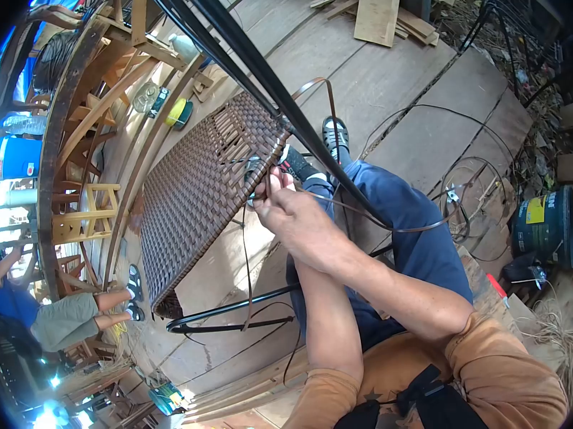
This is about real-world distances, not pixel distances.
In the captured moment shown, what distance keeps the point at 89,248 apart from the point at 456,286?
2.843m

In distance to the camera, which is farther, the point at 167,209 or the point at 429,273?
the point at 167,209

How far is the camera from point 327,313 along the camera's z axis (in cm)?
29.5

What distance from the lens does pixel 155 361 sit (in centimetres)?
139.5

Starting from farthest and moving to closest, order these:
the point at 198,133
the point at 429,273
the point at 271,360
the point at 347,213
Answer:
the point at 271,360 > the point at 347,213 > the point at 198,133 > the point at 429,273

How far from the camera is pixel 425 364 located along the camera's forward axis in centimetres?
22.3

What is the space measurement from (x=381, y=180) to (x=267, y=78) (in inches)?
19.13

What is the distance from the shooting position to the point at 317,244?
8.25 inches

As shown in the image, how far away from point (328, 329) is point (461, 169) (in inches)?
30.54

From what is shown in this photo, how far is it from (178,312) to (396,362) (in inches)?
16.52

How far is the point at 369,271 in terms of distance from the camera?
0.201 metres

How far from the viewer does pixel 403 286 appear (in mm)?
203

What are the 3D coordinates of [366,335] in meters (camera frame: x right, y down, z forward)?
(0.167, 0.254, 0.391)

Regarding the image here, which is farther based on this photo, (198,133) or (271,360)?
(271,360)

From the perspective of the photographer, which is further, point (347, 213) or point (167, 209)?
point (347, 213)

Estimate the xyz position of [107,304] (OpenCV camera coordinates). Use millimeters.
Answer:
(-1179, 573, 989)

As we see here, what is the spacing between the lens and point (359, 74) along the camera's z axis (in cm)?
71.1

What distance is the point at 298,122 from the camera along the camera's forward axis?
160 millimetres

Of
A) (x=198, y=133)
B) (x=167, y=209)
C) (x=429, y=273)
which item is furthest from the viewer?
(x=198, y=133)

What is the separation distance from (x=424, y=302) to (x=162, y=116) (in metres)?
1.102

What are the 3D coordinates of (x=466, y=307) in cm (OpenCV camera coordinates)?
(23.2, 11.8, 19.1)

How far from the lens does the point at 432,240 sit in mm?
344

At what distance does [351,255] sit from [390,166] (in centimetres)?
61.5
